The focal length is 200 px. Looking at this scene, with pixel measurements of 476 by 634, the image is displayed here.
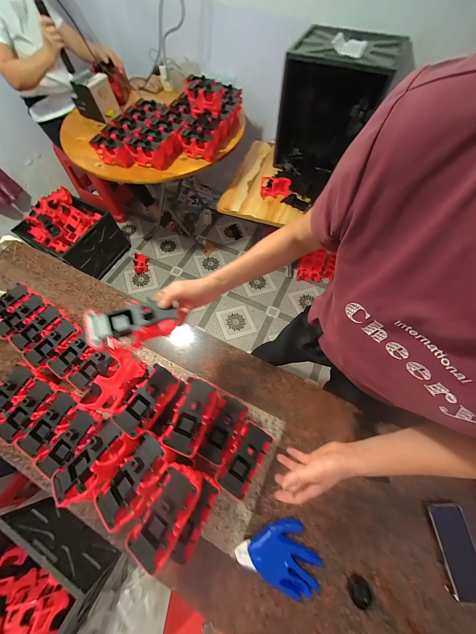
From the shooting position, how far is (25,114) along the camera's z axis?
1242mm

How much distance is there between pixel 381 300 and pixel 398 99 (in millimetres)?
159

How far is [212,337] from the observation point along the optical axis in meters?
0.693

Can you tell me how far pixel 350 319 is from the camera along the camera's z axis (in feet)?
0.881

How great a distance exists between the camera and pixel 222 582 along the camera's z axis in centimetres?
47.0

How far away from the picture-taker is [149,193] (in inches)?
56.47

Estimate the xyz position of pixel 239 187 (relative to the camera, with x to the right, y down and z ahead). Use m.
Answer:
(0.008, -0.716, 1.107)

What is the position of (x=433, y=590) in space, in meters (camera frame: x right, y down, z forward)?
(0.444, 0.622, 0.457)

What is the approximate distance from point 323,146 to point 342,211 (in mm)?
1226

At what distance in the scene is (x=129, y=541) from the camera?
376mm

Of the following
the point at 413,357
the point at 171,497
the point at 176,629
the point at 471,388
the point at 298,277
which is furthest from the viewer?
the point at 298,277

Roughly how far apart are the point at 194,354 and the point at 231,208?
82.1cm

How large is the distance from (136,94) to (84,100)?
0.950 ft

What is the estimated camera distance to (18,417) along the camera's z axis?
0.536m

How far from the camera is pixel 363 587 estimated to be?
1.490 feet

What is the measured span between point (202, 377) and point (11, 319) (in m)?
0.636

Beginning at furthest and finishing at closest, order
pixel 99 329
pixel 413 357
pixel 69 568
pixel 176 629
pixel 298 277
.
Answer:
pixel 298 277
pixel 69 568
pixel 176 629
pixel 99 329
pixel 413 357

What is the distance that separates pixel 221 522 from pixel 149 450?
0.949 ft

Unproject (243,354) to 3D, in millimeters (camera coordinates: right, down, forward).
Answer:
(18, 125, 668)

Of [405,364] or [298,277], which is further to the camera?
[298,277]

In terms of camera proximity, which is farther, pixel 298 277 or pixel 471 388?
pixel 298 277

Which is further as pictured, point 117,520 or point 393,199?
point 117,520

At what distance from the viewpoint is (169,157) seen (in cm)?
93.2
